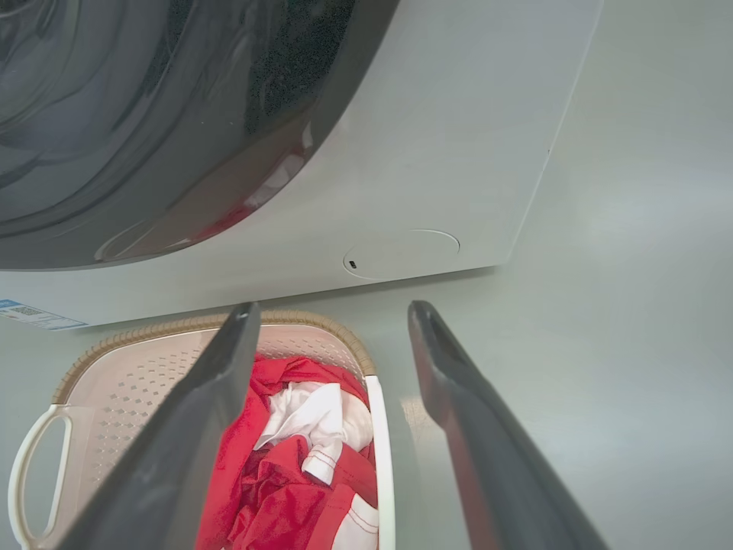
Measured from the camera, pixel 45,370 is 0.49 metres away.
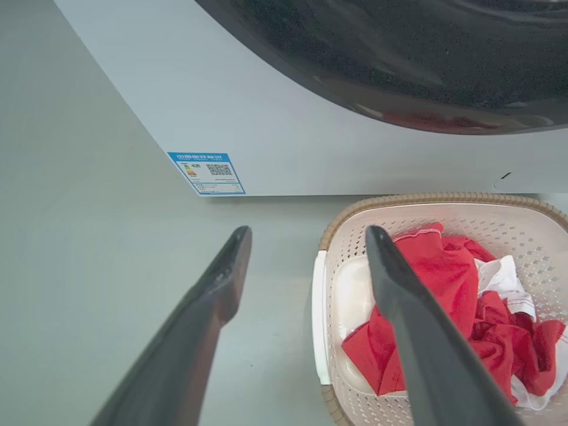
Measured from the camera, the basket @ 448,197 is 0.30 metres away.
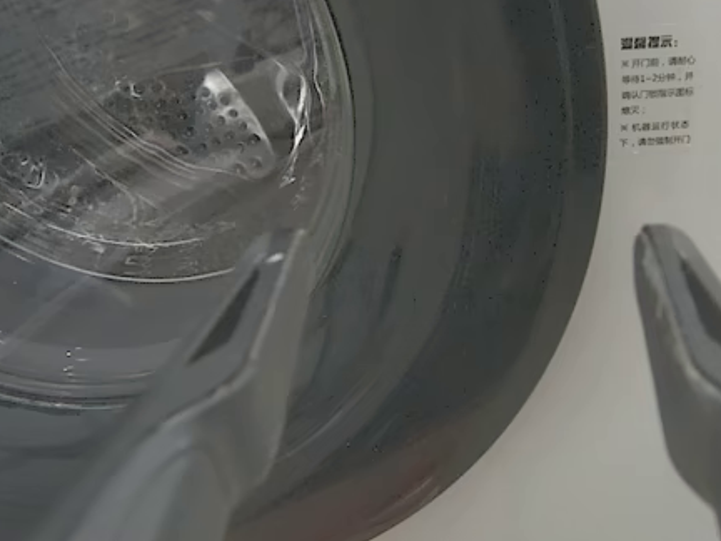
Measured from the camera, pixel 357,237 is 0.34 metres away.
